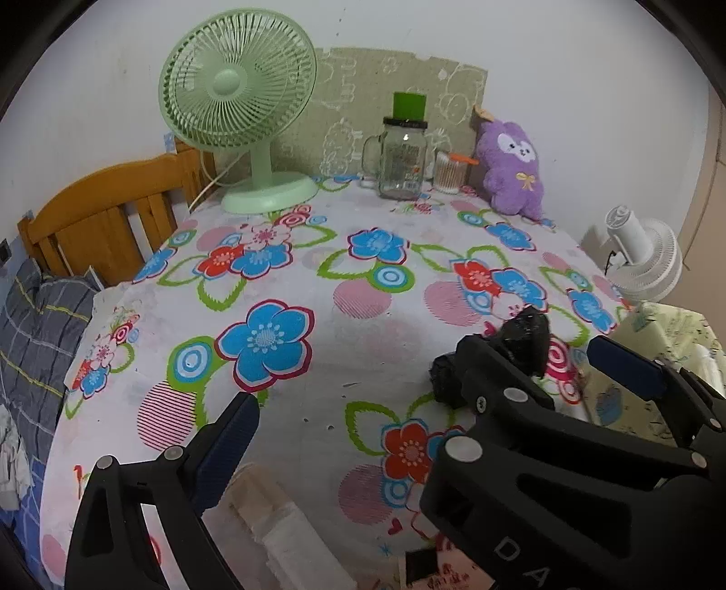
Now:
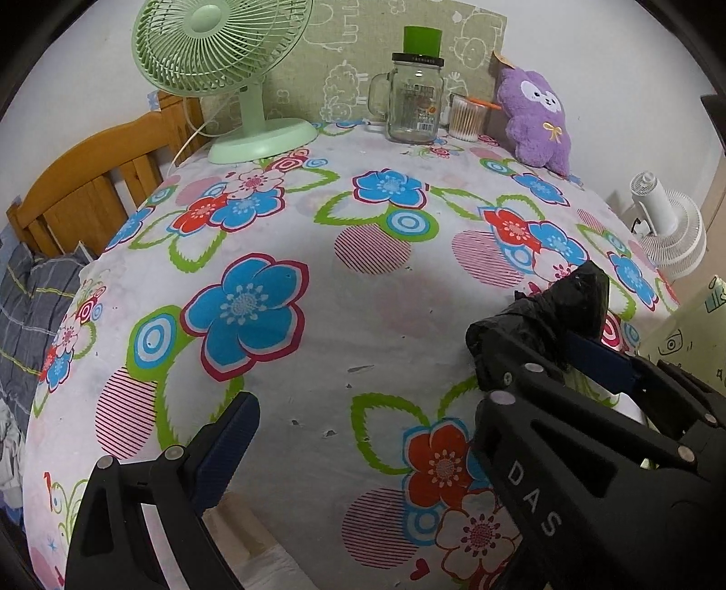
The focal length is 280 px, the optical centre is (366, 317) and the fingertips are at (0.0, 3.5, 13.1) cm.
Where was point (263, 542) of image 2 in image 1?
[281, 499]
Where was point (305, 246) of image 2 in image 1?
[310, 296]
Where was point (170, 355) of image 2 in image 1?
[207, 373]
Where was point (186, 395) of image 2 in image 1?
[222, 402]
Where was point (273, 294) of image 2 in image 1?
[288, 332]
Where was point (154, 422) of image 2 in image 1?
[194, 422]
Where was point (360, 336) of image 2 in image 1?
[352, 362]
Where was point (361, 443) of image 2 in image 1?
[352, 434]
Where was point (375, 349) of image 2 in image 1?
[362, 371]
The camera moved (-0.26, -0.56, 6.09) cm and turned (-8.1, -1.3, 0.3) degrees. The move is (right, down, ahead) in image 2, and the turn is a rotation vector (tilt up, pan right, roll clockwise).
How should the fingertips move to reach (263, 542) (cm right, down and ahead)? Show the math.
Match in image 1: (281, 499)
Lens distortion: too large to triangulate
Depth by eye ~ 7.5 cm
Right of the camera ~ -3.9 cm
Down from the camera ~ 8.5 cm
From the fingertips = (right, down, depth) - fingertips = (-3.9, 8.5, 7.5) - (0.0, 3.5, 13.1) = (-3.9, 5.0, -5.6) cm
If I closed now, would that point be between the fingertips? no
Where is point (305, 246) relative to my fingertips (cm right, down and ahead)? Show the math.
Match in image 1: (310, 296)
Lens distortion: too large to triangulate
Depth by eye ~ 19.2 cm
Right of the camera ~ -4.4 cm
Down from the camera ~ -5.1 cm
From the fingertips = (right, down, depth) - fingertips = (-4.4, -5.1, 19.2) - (0.0, 3.5, 13.1) = (-4.4, -8.6, 6.1) cm
If I closed now, would that point be between the fingertips? no
